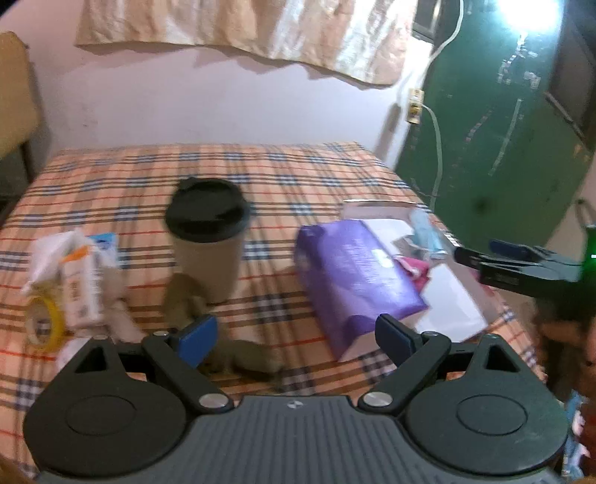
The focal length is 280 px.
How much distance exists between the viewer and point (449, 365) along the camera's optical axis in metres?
0.083

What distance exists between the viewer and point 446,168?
0.967 meters

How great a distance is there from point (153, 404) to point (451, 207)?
1135 mm

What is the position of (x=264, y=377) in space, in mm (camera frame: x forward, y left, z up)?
(252, 33, -119)

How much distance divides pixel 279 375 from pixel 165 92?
3.364 ft

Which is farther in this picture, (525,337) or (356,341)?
(525,337)

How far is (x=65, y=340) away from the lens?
0.212 m

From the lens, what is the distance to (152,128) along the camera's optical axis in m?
0.894

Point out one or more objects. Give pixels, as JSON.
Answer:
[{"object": "tape roll", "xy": [41, 320]}]

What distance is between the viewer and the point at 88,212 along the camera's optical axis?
14.06 inches

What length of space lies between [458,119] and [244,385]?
113.0 cm

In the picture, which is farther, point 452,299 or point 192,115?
point 192,115

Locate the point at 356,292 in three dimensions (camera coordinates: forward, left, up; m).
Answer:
(0.260, -0.056, -0.035)

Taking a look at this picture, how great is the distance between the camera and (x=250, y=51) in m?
0.779

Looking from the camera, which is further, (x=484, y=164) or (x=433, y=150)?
(x=433, y=150)

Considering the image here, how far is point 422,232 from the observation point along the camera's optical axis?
0.420 meters

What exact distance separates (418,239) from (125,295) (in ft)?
1.419

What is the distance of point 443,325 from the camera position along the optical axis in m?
0.339
